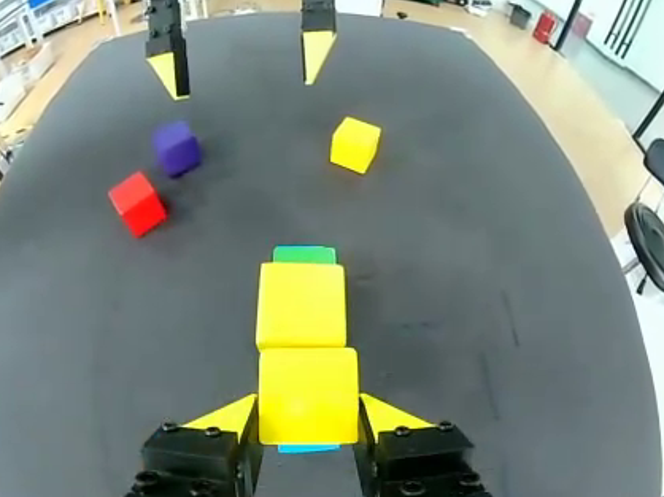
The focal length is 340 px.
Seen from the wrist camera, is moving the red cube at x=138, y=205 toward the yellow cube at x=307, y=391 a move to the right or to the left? right
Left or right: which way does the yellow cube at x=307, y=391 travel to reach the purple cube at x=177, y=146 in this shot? left
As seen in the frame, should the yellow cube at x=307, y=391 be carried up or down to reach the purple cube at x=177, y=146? up
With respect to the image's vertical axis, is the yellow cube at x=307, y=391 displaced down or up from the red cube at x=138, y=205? down
